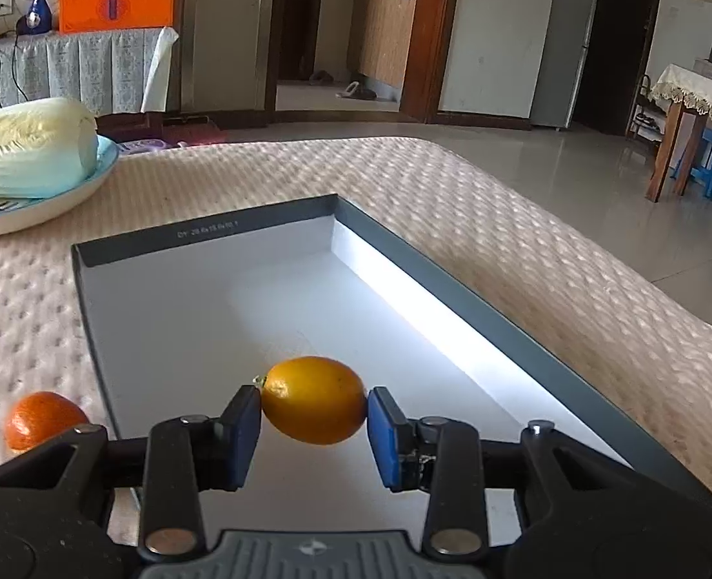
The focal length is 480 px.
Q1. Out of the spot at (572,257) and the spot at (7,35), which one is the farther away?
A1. the spot at (7,35)

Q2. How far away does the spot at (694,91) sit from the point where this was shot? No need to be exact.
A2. 6 ft

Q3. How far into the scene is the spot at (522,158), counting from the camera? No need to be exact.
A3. 8 ft

